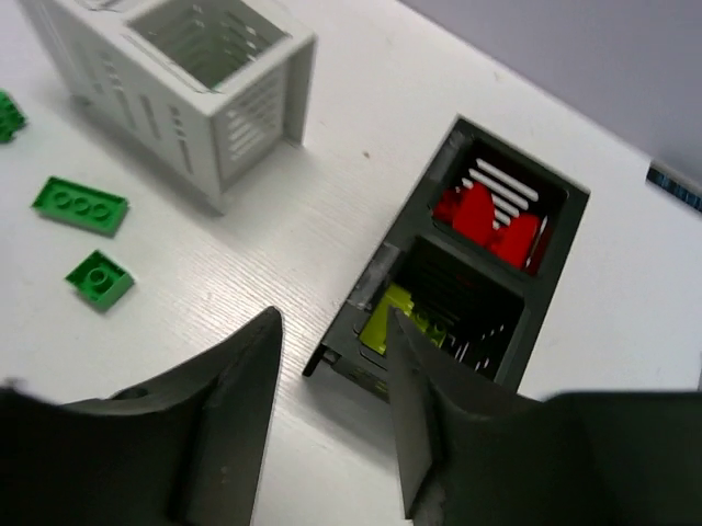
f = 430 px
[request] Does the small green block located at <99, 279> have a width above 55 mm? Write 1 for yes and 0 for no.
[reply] 0
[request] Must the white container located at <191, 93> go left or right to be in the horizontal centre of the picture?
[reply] Right
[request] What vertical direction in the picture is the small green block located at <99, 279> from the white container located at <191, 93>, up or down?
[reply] Down
